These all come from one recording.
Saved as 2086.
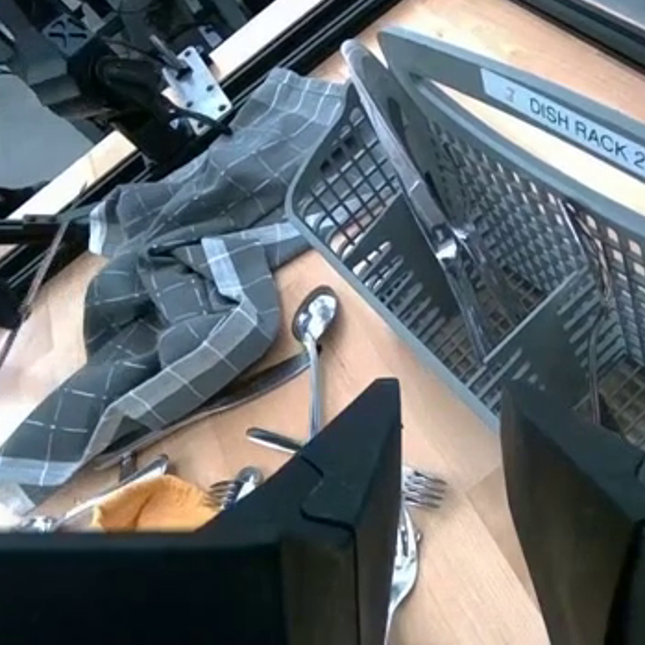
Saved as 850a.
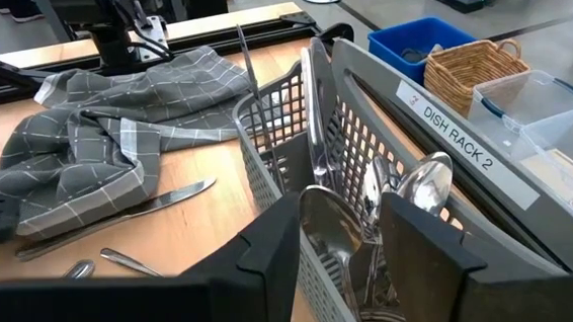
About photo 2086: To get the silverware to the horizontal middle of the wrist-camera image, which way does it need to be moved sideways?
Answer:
left
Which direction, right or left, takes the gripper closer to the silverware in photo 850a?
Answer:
left
